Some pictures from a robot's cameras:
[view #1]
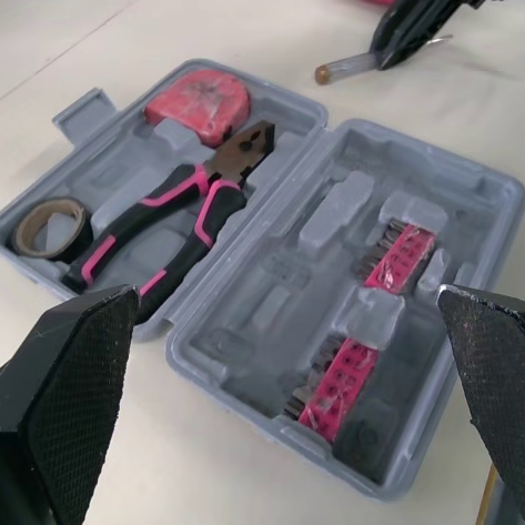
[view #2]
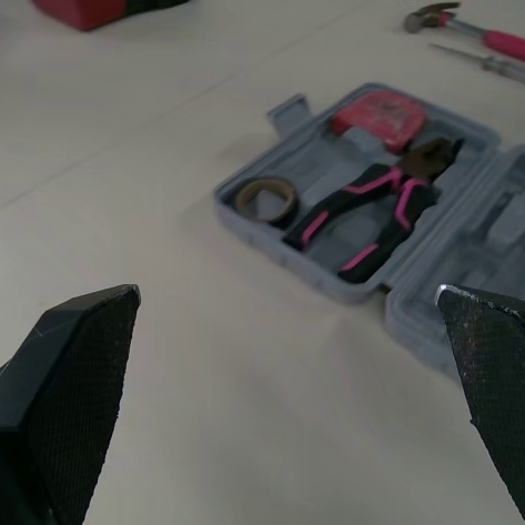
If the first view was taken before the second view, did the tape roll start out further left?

yes

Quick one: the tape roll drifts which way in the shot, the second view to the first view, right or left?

left

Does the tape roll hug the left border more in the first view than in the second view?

yes

